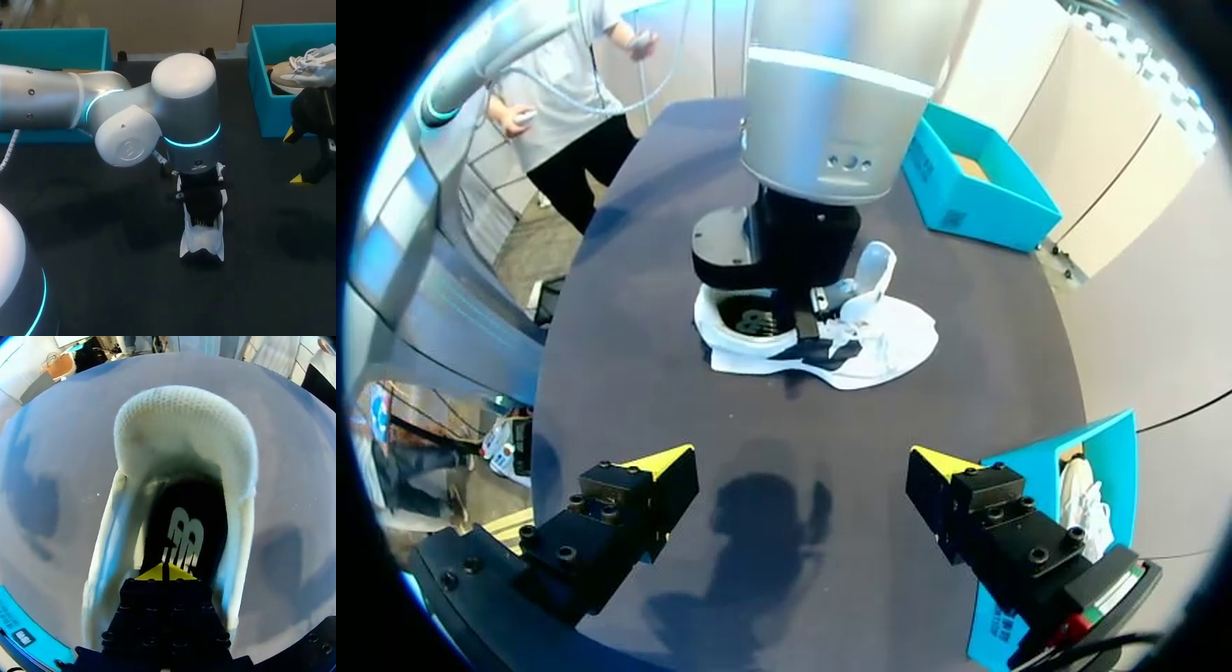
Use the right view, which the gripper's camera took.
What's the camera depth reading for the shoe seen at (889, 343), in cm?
Depth: 32 centimeters.

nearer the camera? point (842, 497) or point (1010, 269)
Point (842, 497), it seems.

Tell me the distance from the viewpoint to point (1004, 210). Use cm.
Around 41 centimeters.

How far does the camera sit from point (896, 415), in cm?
35 centimeters or so.

